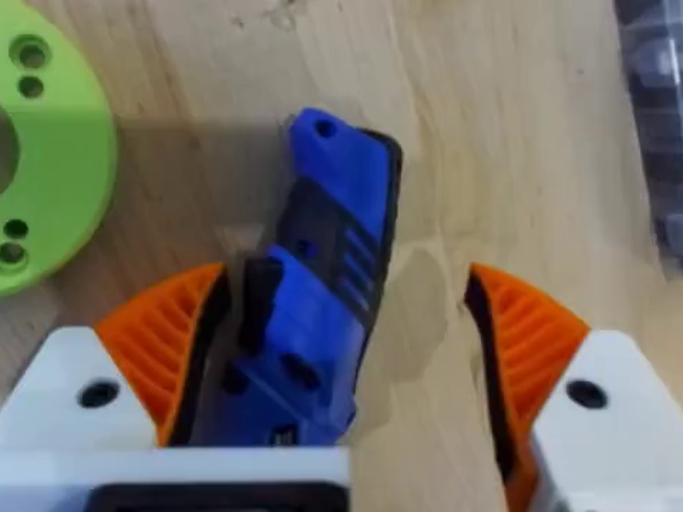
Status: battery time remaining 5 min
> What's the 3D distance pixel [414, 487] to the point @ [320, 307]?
Roughly 0.174 metres.
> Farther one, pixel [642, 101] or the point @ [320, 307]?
Pixel [642, 101] lies farther out.
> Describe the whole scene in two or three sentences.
A blue and black tool lies on a light wooden surface, close to the left one of two orange and white gripper fingers. A flat, round green part with holes is partly visible at the upper left. Something dark and shiny is cut off at the upper right edge.
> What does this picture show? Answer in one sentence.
A gripper with orange fingers is open over a wooden surface, with a blue and black handheld tool lying near its left finger.
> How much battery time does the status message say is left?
The battery has 5 min remaining.
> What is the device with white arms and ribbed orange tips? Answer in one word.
Gripper
